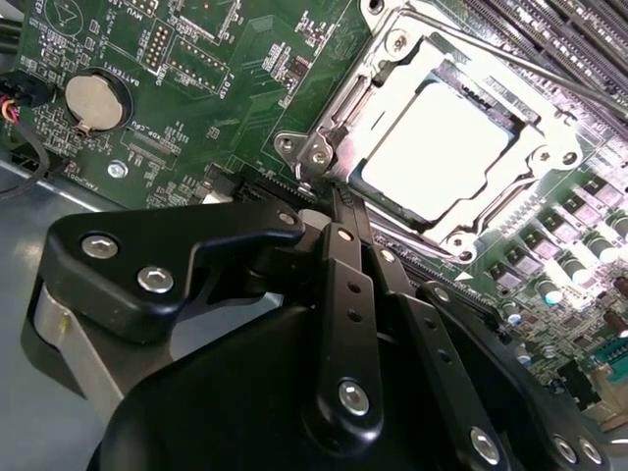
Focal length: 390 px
Input: Report the depth value at the cpu near 437,137. (in millimeters) A rough figure will do. Digits only.
Output: 138
Input: How far off is the green motherboard near 197,59 from whoever took this picture in millimeters? A rough figure will do. Digits only.
Output: 135
Input: What's the distance between the spot at pixel 357,45 and the socket near 324,147 in millimeters? A rough figure will do. Digits only.
Output: 36
Input: The socket near 324,147 or the spot at pixel 225,385: which one is farther away from the camera?
Output: socket near 324,147
Input: Can you tell how far the spot at pixel 357,45 is from the camera in millimeters? A rough figure will do. Digits only.
Output: 131
